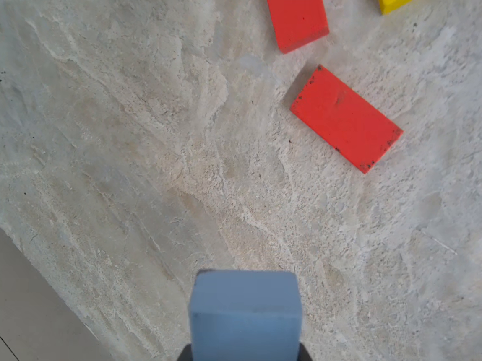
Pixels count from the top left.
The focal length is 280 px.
Tell which is farther away: the light blue block at (x=246, y=321) or the table at (x=115, y=148).

The table

How long do you think the red block at (x=345, y=118) is in inches?

Approx. 2.3 inches

Distance from the table at (x=115, y=148) to the light blue block at (x=246, y=321) in inches?

Approx. 8.9 inches

What is the distance between the camera and the red block at (x=345, y=118) in inches?

Approx. 6.4 inches

